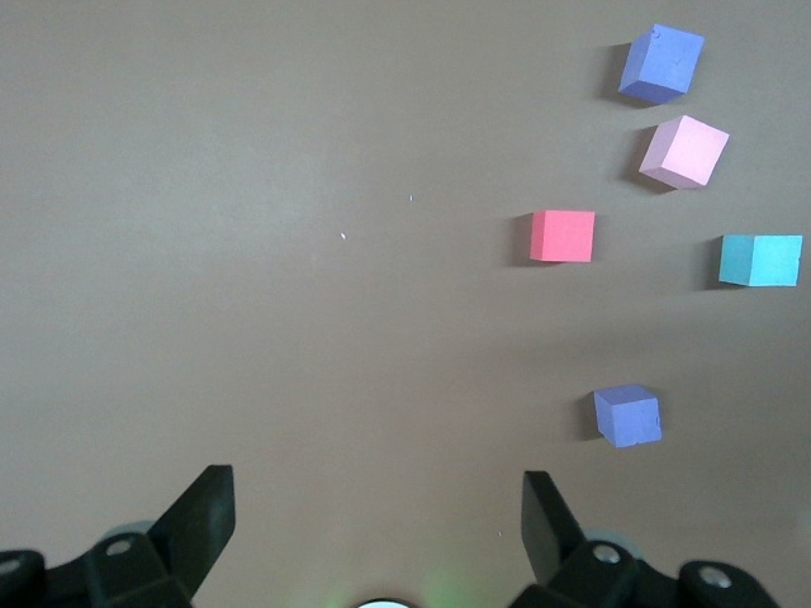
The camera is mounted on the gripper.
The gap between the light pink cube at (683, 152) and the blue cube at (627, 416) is 10.1 inches.
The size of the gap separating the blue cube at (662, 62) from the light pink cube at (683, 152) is 0.9 inches.
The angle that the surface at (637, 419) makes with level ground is 1°.
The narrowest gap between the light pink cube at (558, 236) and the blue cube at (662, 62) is 5.9 inches.
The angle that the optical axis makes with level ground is 81°.
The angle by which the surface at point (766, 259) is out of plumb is 88°.
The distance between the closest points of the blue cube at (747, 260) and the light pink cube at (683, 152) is 3.4 inches.
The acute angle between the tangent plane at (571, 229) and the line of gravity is 89°.
